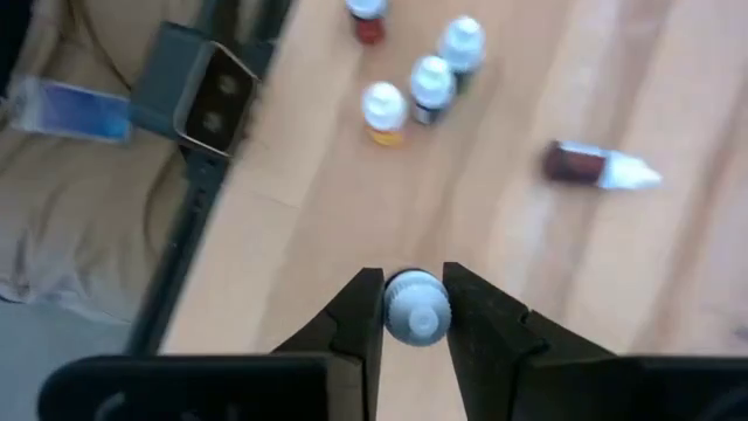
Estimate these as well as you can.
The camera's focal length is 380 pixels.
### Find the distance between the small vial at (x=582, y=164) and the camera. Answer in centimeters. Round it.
17 cm

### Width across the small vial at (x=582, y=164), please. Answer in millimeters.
17 mm

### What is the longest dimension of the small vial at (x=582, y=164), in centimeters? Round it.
5 cm

